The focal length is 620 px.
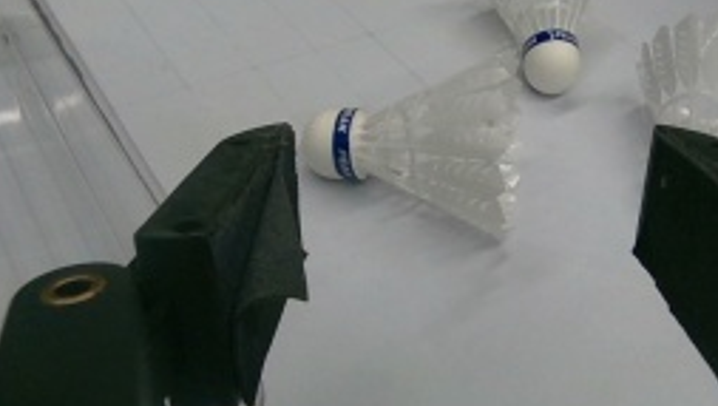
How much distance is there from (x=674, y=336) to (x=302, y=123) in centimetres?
16.1

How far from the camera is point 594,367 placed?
18.4 cm

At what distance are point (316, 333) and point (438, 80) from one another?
0.460ft

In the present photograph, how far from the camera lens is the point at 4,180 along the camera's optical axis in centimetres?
22.7

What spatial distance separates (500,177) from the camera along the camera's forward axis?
18.4cm

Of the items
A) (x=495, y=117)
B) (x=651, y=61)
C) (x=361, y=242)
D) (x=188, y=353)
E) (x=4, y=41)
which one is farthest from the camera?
(x=4, y=41)

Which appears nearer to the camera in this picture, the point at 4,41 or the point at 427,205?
the point at 427,205

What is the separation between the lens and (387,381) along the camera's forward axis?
0.179m

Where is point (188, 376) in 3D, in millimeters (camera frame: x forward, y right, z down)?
(84, -22, 23)

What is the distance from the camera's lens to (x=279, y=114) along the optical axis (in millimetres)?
258

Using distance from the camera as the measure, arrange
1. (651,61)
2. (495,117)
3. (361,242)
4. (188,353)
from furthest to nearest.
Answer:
(651,61)
(361,242)
(495,117)
(188,353)

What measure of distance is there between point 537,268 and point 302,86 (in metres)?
0.129

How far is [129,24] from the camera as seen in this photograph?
29.6 cm

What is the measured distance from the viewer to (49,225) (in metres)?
0.215

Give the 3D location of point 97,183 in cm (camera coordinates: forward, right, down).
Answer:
(22.8, -8.9, -0.7)

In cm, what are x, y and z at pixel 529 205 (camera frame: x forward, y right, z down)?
(23.0, 6.6, 0.1)

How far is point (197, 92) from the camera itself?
0.265 metres

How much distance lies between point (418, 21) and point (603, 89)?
0.098 metres

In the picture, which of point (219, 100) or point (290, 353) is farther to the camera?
point (219, 100)

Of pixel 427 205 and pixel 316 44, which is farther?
pixel 316 44

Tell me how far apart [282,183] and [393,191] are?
0.427 ft

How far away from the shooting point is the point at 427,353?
0.186m

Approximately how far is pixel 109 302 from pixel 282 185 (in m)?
0.036
